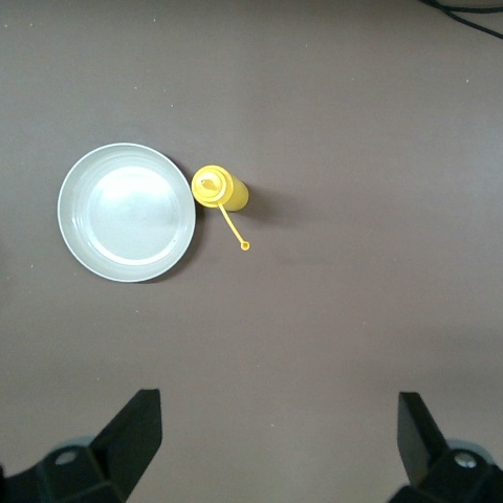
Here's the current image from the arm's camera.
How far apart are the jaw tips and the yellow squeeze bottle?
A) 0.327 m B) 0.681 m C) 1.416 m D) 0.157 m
A)
